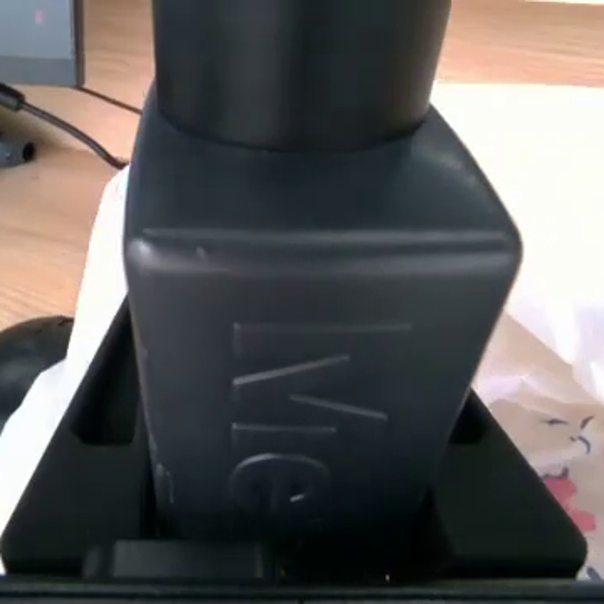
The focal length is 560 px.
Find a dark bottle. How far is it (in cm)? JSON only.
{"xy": [326, 245], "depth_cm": 4.8}
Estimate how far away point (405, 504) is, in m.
0.07
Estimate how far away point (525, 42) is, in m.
0.33
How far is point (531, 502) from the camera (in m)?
0.07
